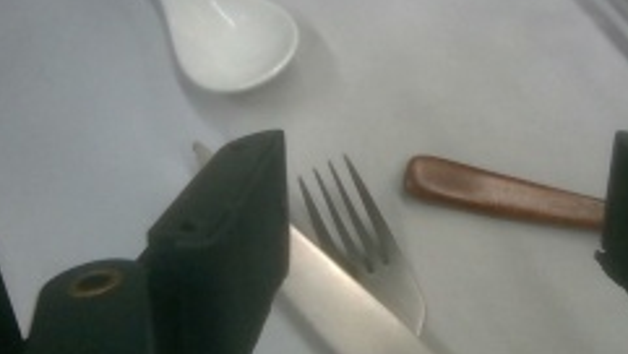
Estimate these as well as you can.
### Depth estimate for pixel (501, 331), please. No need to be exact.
18 cm

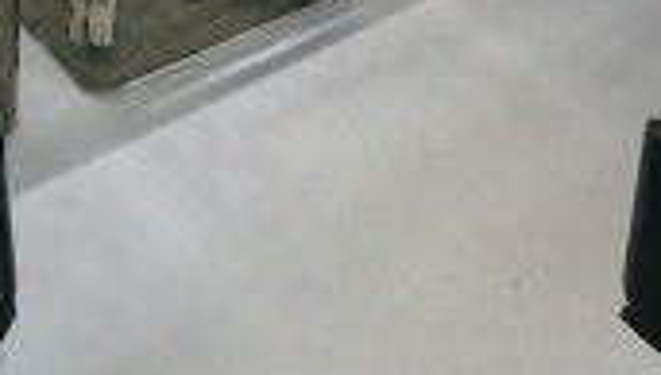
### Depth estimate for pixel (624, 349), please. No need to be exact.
29 cm

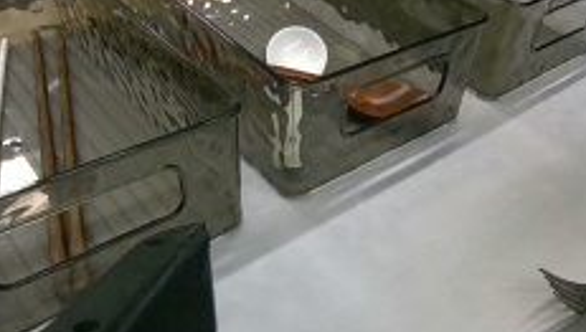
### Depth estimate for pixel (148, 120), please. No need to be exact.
36 cm

